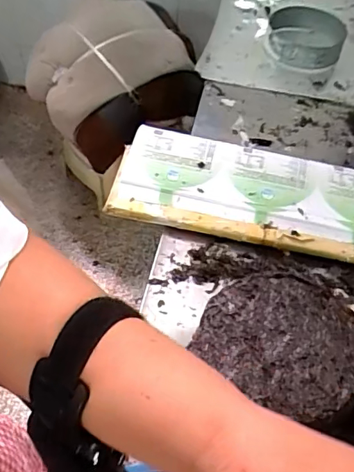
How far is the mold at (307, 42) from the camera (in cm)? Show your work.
Endpoints: (268, 37), (346, 37)
Actual size ≈ 17.9 cm
Apparent size = 346 - 268 = 78 px
Focal length ≈ 490 px
Depth = focal length × actual size / apparent size = 490 × 17.9 / 78 = 112.4 cm
